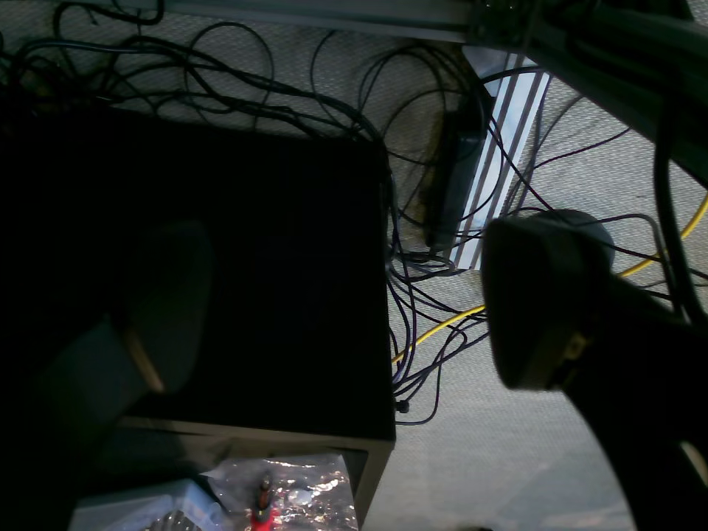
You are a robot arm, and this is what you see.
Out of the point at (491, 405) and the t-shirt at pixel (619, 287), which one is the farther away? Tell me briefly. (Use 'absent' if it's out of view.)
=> absent
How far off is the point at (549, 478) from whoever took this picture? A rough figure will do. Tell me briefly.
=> 1.13 m.
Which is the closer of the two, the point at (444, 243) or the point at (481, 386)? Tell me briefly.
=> The point at (444, 243) is in front.
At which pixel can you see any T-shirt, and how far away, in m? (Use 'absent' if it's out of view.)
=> absent
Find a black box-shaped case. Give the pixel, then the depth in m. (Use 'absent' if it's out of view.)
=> (292, 296), 0.35 m
